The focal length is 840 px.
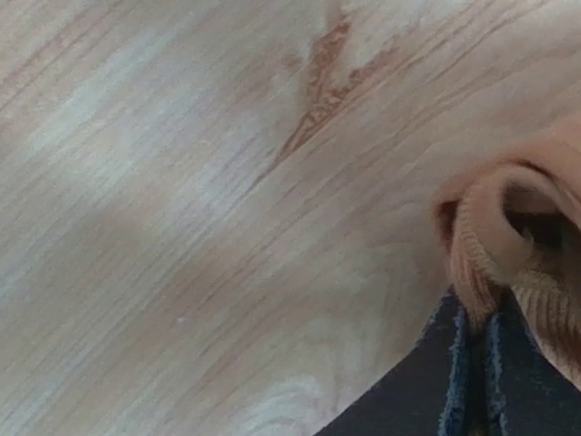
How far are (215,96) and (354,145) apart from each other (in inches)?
0.92

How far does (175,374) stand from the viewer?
0.451ft

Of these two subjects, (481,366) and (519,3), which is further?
(519,3)

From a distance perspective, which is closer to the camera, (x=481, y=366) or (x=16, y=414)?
(x=481, y=366)

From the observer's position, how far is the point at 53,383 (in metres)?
0.13

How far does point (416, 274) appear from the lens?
146mm

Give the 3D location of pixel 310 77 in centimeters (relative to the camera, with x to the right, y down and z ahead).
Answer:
(0.3, -2.1, 13.1)

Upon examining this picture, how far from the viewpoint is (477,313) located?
0.13 metres

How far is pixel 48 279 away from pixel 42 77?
0.03 m

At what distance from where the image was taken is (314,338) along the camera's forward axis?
0.14 meters

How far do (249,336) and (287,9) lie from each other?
0.05 meters

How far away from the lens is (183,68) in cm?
12.5

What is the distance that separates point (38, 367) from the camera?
13.1 centimetres

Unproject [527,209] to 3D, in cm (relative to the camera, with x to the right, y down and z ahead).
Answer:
(3.5, -0.1, 12.1)

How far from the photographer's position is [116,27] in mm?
121

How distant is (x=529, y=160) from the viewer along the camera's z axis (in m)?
0.12

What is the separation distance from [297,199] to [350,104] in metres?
0.02

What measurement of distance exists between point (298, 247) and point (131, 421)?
0.04 meters

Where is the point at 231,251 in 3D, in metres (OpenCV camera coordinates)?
(-0.008, 0.005, 0.134)
